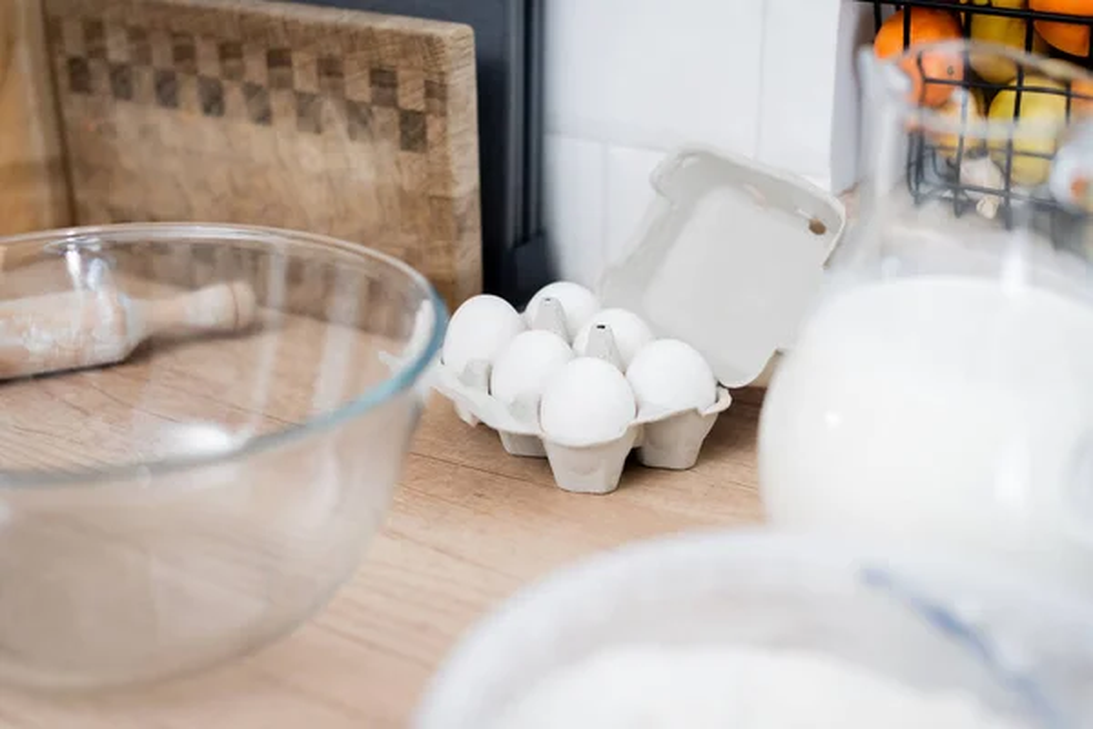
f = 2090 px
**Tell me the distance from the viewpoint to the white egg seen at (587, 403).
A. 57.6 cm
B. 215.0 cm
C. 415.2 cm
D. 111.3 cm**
D.

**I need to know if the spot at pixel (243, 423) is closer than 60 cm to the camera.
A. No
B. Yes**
A.

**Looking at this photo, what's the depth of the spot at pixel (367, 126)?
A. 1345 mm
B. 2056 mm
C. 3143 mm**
A.

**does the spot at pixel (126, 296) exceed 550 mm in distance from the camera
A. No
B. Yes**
B.

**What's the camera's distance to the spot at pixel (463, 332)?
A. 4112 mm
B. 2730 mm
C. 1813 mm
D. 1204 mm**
D.

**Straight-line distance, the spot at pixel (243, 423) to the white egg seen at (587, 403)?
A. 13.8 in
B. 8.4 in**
B.

